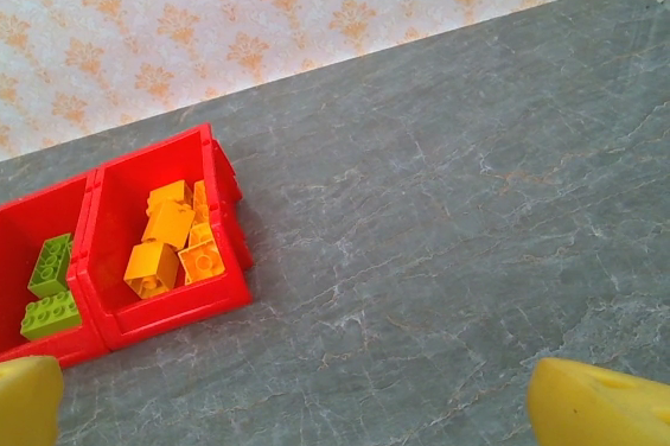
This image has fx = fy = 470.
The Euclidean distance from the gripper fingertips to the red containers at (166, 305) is twenty-eight centimetres.
